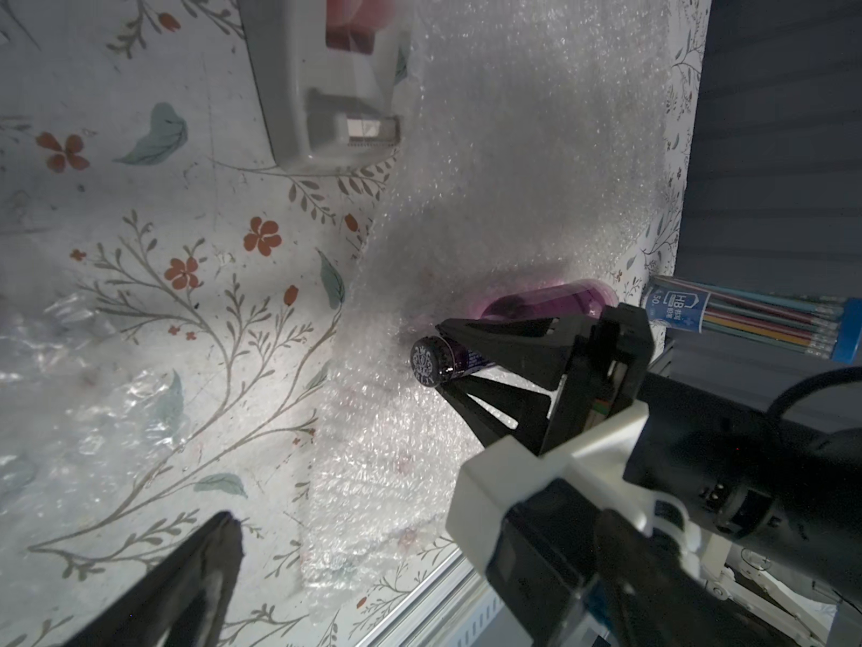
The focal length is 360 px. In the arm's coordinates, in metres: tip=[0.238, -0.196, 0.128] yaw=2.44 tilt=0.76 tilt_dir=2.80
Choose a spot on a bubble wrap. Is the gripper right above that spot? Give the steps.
Bubble wrap: at (484, 169)
Going straight down, the gripper lands at: (260, 392)
Offset right in the image ≈ 0.164 m
Offset up in the image ≈ 0.113 m
Image right, in the arm's axes = (cos(yaw), sin(yaw)) = (cos(2.44), sin(2.44)) = (-0.764, 0.645)
Image up, in the arm's axes = (-sin(yaw), cos(yaw)) = (-0.645, -0.764)
Move = offset right * image right + offset up * image up = 0.164 * (-0.764, 0.645) + 0.113 * (-0.645, -0.764) = (-0.198, 0.019) m
Target = tip + move = (0.238, -0.196) + (-0.198, 0.019) = (0.040, -0.177) m
Distance to move = sqrt((-0.198)^2 + 0.019^2) = 0.199 m
Lined up (within 0.02 m)? 0.199 >= 0.02, so no
